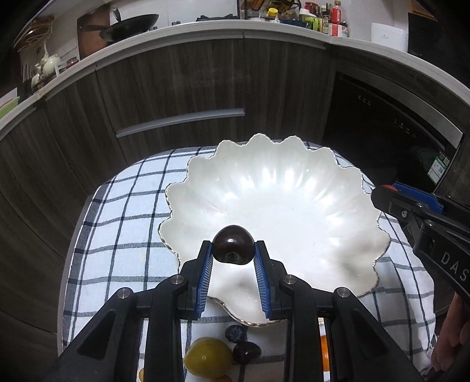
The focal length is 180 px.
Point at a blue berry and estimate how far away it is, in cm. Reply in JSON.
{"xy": [235, 333], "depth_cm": 14.9}
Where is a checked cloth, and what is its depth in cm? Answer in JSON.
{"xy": [119, 249], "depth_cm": 22.4}
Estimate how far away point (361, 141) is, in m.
0.538
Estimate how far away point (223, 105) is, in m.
0.666
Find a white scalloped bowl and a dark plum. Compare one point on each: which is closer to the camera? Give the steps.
White scalloped bowl: pixel (310, 210), depth ≈ 25.9 cm
Dark plum: pixel (232, 244), depth ≈ 10.7 cm
Comparison: 10.7 < 25.9
Closer to the camera: dark plum
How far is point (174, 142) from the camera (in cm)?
74.7
